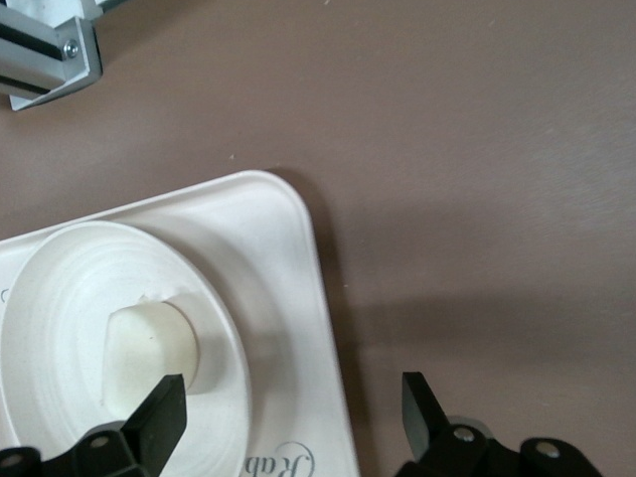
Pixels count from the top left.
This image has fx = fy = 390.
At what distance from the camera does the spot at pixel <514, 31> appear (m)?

~0.174 metres.

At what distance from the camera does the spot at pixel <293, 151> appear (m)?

~0.216 metres.

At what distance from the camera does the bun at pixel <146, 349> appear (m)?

~0.218 metres.

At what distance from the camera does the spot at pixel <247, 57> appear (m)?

~0.222 metres.

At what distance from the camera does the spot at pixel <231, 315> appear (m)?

~0.232 metres.

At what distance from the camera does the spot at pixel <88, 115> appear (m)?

~0.268 metres.

